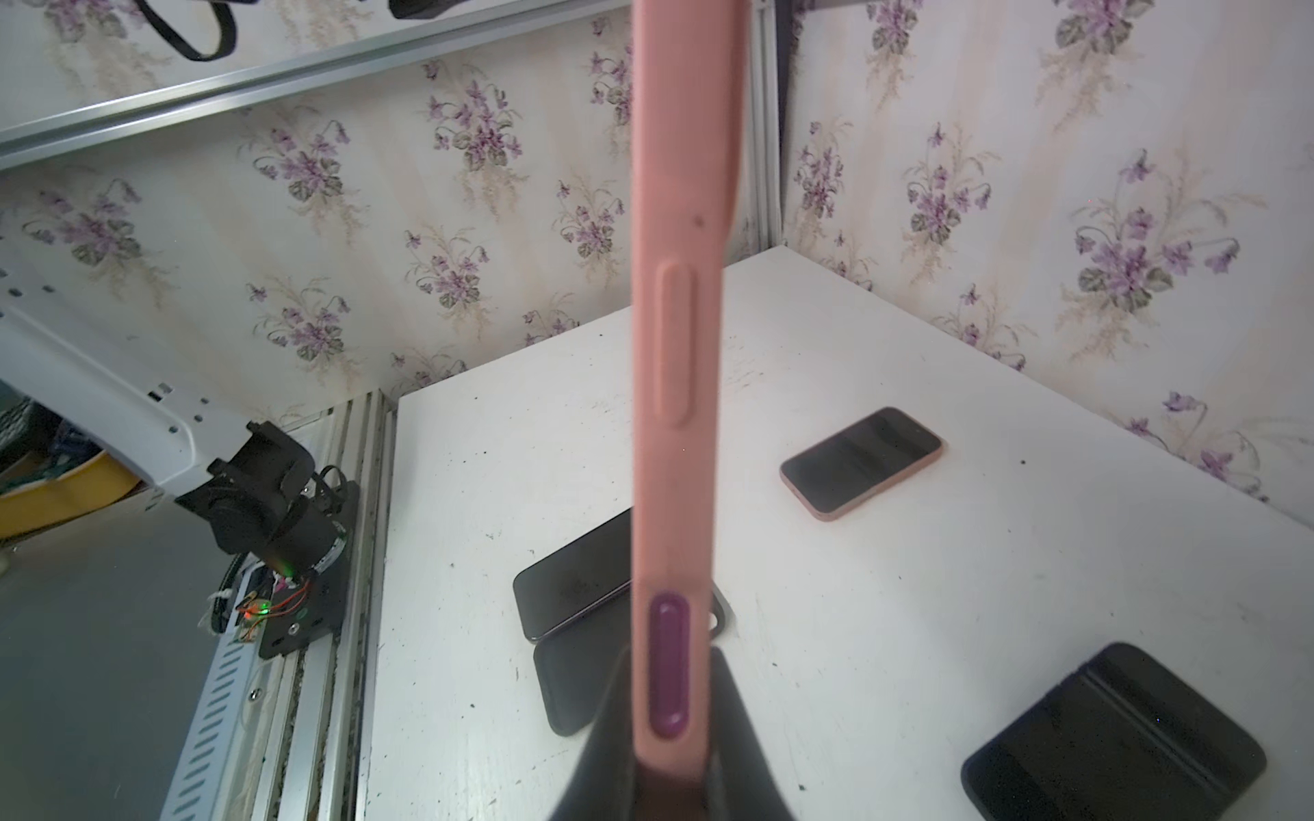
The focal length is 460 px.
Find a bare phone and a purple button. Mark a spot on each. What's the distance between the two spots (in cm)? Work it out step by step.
Bare phone: at (883, 449), depth ≈ 45.7 cm
Purple button: at (668, 611), depth ≈ 6.0 cm
Gap across the image ≈ 21.4 cm
Depth gap = 45.7 - 6.0 = 39.7 cm
Straight-line distance = sqrt(gap across the image^2 + depth gap^2) = sqrt(21.4^2 + 39.7^2) = 45.1 cm
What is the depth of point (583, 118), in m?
0.689
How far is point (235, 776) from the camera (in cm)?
35.7
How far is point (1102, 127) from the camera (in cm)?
42.1
